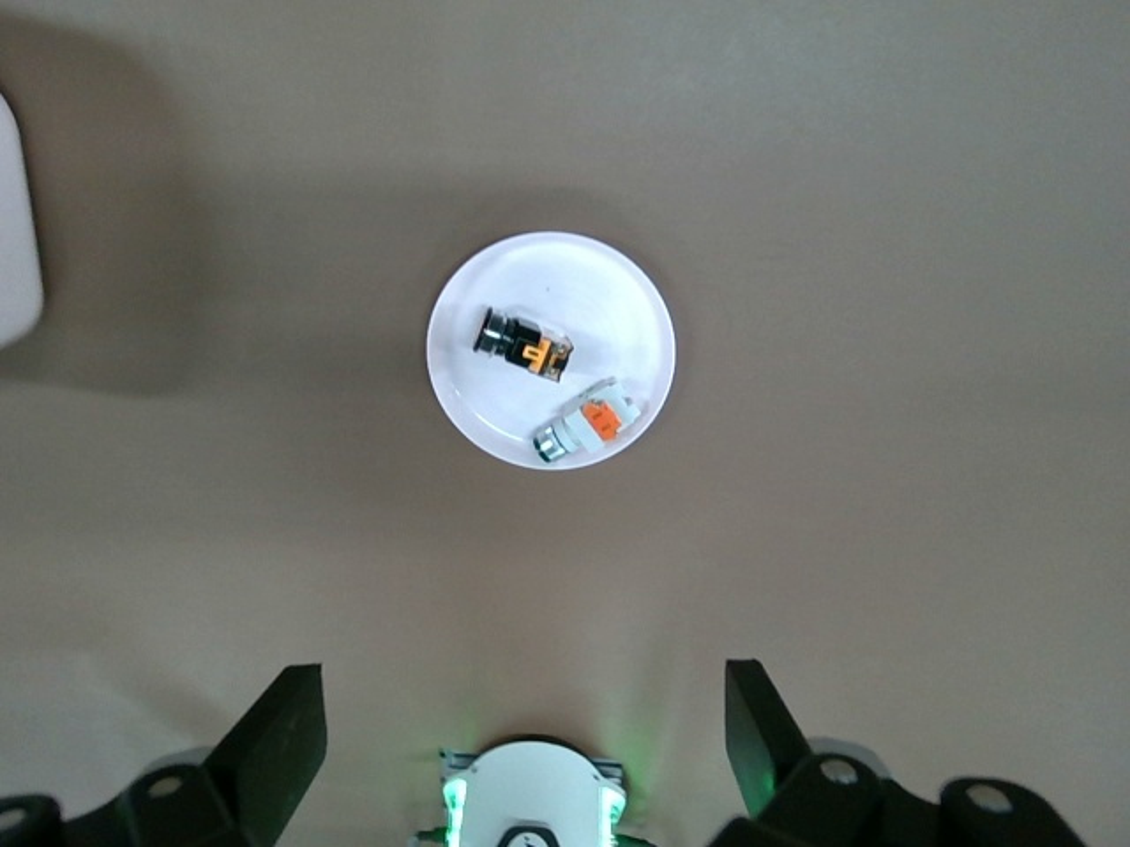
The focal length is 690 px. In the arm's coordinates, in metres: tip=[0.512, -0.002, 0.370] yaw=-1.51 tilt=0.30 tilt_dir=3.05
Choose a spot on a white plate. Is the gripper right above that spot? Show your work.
White plate: pixel (558, 281)
Spot straight below the gripper: (571, 306)
Offset right in the image: about -0.009 m
Offset up in the image: about 0.020 m
Image right, in the arm's axes = (cos(yaw), sin(yaw)) = (cos(-1.51), sin(-1.51)) = (0.061, -0.998)
Image up, in the arm's axes = (-sin(yaw), cos(yaw)) = (0.998, 0.061)
Move = offset right * image right + offset up * image up = -0.009 * (0.061, -0.998) + 0.020 * (0.998, 0.061) = (0.019, 0.010) m
New position = tip + move = (0.512, -0.002) + (0.019, 0.010) = (0.531, 0.008) m
Distance to move = sqrt(0.019^2 + 0.010^2) = 0.021 m
Lined up (within 0.02 m)? 0.021 >= 0.02, so no
